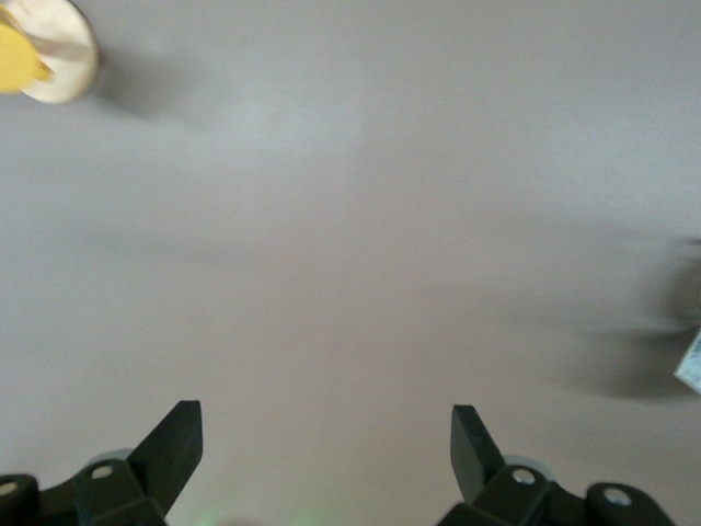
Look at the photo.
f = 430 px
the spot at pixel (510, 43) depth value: 47 centimetres.
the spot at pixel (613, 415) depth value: 55 centimetres.
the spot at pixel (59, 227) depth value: 60 centimetres.
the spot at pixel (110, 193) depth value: 58 centimetres.
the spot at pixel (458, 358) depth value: 56 centimetres.
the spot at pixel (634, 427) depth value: 55 centimetres.
